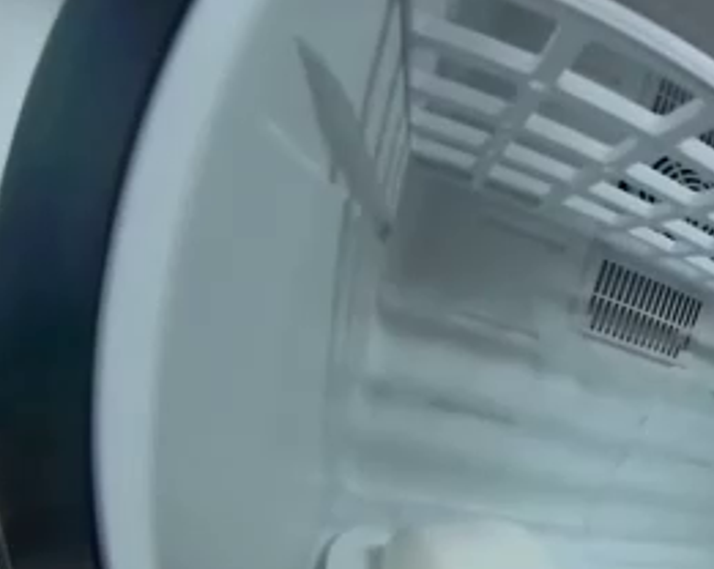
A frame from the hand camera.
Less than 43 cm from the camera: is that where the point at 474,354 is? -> Yes.
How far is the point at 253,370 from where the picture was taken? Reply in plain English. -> The camera is separated from the point at 253,370 by 8.3 cm.
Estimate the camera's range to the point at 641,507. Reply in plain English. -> By my estimate, the point at 641,507 is 22.8 cm from the camera.
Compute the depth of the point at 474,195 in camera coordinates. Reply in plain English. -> The point at 474,195 lies at roughly 24.8 cm from the camera.
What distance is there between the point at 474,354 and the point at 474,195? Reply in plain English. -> distance from the point at 474,354 to the point at 474,195 is roughly 9.7 cm
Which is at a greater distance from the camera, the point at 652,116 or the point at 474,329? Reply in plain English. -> Looking at the point at 652,116 and the point at 474,329, the one further back is the point at 474,329.
